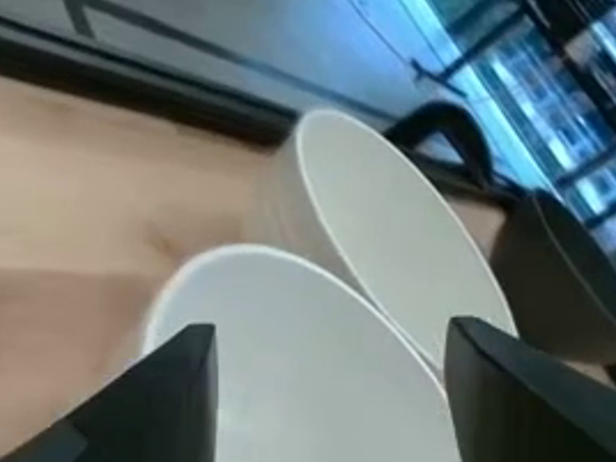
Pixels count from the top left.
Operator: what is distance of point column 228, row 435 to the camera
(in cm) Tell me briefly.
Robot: That's 24.4 centimetres.
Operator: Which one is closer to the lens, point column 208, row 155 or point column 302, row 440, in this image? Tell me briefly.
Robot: The closer one is point column 302, row 440.
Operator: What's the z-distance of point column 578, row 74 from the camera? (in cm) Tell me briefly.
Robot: I'd say 403.5 centimetres.
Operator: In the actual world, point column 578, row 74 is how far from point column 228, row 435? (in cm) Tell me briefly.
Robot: My estimate is 415.8 centimetres.
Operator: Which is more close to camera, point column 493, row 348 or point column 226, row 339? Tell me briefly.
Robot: The closer one is point column 493, row 348.
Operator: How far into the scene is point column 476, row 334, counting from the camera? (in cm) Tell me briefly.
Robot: It's 10.1 centimetres away.
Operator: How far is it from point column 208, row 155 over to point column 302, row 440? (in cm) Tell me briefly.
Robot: Close to 18.2 centimetres.
